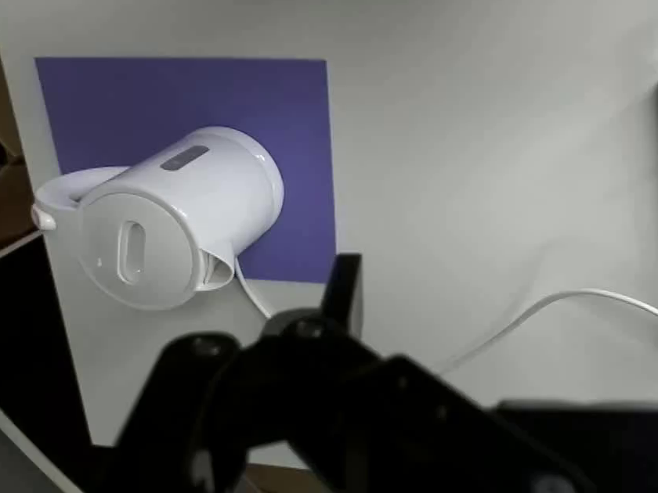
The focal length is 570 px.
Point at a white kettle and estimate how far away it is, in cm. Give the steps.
Position in the image: (174, 220)
Opposite edges: (75, 256), (282, 186)
Apparent size = √((282 - 75)² + (256 - 186)²) = 219 px
Physical size ≈ 21.2 cm
Distance from the camera = focal length · physical size / apparent size = 570 · 21.2 / 219 = 55.2 cm
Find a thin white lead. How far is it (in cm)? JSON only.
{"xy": [589, 292], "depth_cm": 65.2}
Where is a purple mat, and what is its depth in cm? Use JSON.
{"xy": [291, 102], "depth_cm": 61.4}
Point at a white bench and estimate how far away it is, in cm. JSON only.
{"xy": [471, 102], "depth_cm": 59.0}
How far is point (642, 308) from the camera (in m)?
0.646
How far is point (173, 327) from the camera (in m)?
0.752
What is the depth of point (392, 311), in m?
0.696
